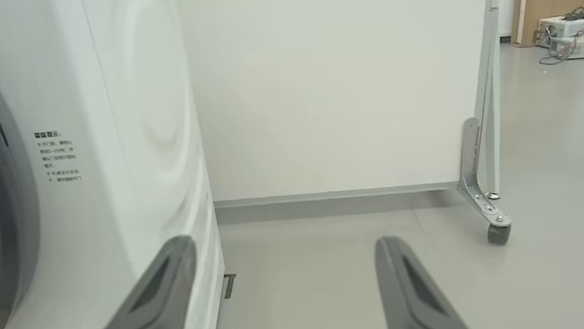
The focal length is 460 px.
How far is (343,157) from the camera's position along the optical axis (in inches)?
41.06

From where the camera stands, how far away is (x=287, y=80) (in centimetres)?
98.5

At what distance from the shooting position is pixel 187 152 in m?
0.695

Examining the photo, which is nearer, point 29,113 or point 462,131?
point 29,113

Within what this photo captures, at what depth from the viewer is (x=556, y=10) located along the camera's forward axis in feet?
10.275

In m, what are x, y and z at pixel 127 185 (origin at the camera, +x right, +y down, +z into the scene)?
(-0.150, 0.018, 0.415)

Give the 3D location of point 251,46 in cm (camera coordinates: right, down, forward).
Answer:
(-8.2, -23.0, 96.0)

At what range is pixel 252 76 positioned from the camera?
978 mm

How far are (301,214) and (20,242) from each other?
0.828 m

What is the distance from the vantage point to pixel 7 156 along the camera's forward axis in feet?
1.157

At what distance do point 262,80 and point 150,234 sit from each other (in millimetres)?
579

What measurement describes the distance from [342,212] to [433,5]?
18.97 inches

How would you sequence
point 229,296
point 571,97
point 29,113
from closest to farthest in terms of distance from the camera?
point 29,113 → point 229,296 → point 571,97

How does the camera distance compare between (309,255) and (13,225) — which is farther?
(309,255)

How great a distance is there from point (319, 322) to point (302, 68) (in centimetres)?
51.0

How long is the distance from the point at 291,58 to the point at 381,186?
34.6 cm

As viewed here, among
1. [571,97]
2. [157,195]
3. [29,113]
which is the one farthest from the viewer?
[571,97]

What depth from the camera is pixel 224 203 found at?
1.065 meters

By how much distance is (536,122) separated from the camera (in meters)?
1.657

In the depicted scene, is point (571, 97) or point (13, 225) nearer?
point (13, 225)

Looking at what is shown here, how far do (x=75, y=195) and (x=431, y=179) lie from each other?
854 mm

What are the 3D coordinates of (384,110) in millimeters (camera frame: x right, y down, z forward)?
(194, -111, 1016)

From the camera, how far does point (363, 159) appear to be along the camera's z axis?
1.047m
